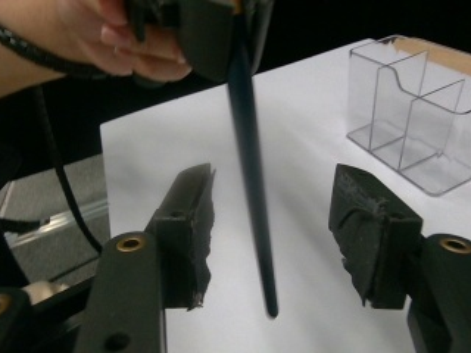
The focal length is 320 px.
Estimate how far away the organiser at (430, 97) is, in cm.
29.4
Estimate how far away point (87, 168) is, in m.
1.662
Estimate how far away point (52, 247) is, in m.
1.304
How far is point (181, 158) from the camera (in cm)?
40.0
